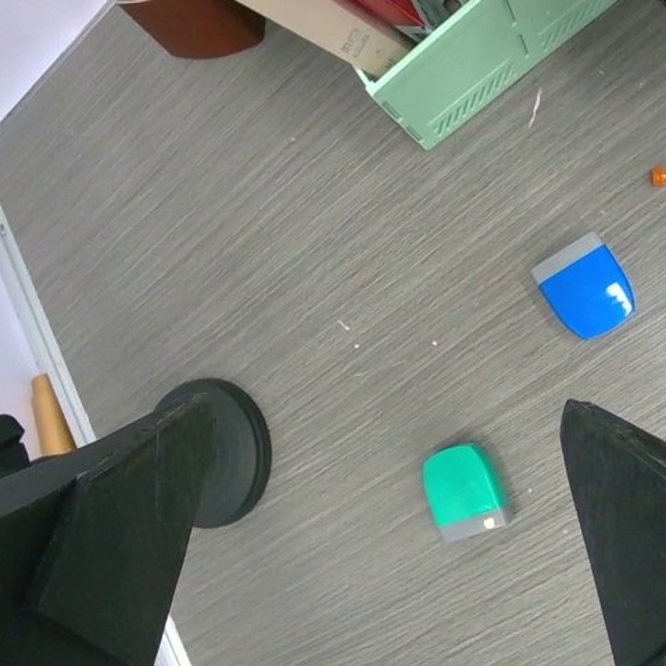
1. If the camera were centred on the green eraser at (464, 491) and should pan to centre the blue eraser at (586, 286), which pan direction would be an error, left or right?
left
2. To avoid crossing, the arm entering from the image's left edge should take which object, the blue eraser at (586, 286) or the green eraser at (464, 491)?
the green eraser
